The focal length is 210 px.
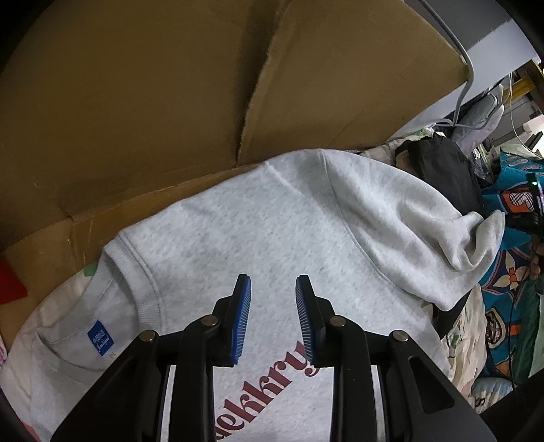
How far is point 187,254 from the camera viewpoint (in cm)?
17.4

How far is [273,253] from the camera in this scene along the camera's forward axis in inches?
7.72

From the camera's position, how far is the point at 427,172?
0.223m

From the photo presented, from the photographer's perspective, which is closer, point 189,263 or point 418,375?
point 418,375

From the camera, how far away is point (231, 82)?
0.111 metres

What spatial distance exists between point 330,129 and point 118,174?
21.8 centimetres

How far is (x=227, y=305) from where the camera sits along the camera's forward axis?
0.304ft

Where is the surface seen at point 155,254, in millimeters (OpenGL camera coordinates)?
(-98, -21, -157)

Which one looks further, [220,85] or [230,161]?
[230,161]

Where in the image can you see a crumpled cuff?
(483, 238)

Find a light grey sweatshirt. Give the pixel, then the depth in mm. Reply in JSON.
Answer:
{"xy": [255, 231], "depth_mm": 194}

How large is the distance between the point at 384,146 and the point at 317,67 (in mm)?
235

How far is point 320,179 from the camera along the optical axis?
7.95 inches

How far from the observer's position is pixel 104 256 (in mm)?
151

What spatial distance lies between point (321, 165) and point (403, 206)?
125 millimetres

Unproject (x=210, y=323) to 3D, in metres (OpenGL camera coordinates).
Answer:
(-0.024, -0.038, -0.075)

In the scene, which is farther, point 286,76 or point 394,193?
point 394,193

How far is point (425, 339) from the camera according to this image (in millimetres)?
220

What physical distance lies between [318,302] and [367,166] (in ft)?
0.565
